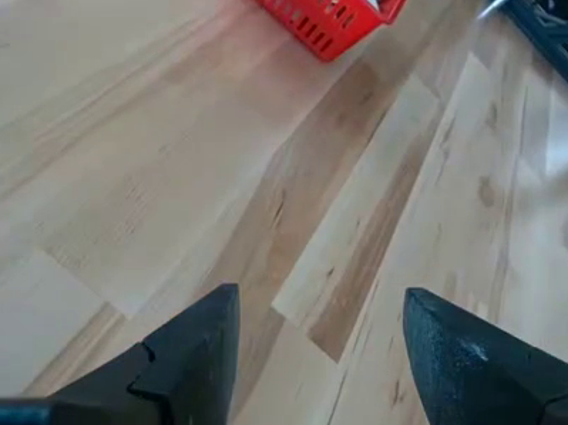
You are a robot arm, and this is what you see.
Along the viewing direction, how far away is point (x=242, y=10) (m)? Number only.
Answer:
0.296
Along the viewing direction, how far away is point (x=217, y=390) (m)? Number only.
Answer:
0.088
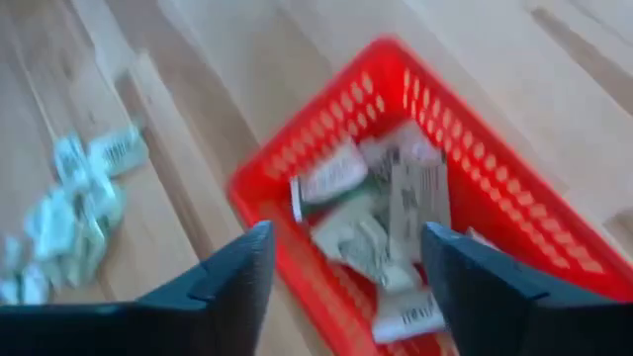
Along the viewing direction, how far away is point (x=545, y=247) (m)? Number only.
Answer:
0.154
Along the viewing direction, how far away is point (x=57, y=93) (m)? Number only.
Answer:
0.320
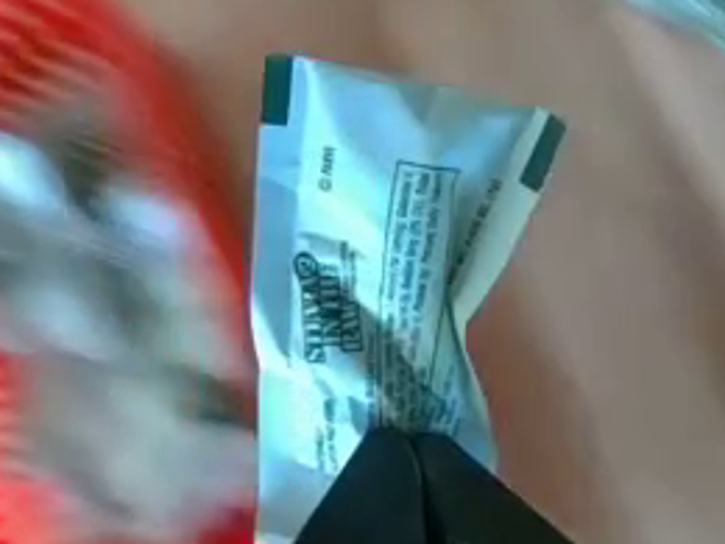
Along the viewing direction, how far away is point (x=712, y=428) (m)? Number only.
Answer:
0.179
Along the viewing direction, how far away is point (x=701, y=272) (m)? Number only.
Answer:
0.182
